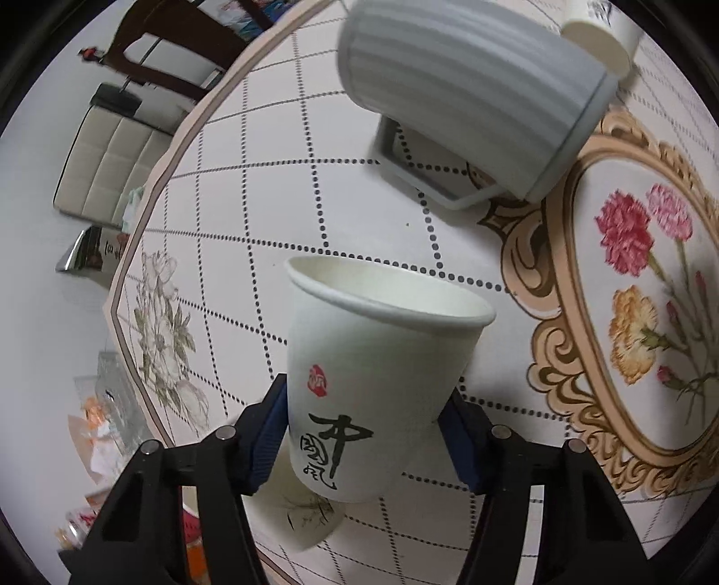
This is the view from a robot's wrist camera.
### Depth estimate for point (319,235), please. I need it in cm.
17.2 cm.

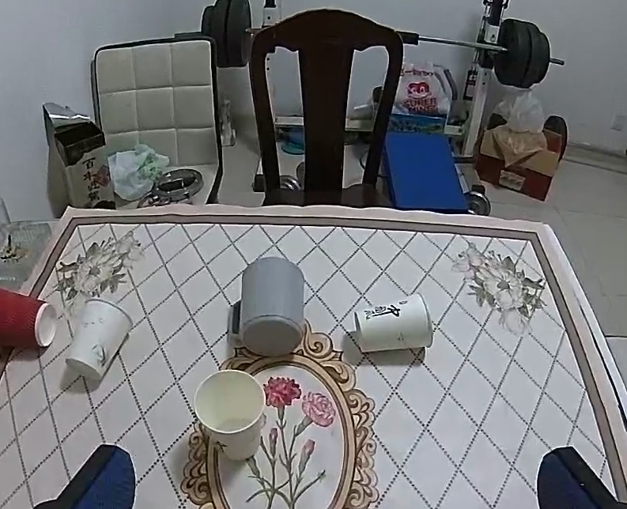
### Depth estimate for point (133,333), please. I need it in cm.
63.1 cm.

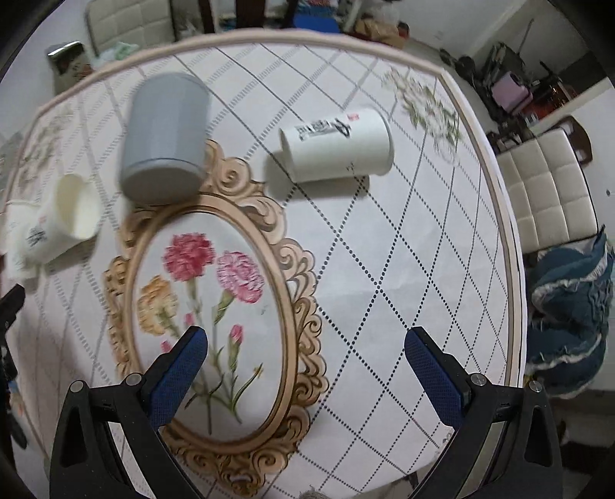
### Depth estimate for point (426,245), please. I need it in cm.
23.7 cm.

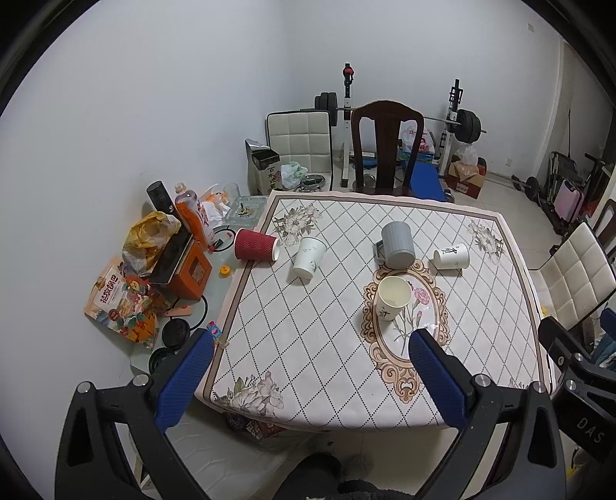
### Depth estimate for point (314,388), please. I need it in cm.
42.2 cm.

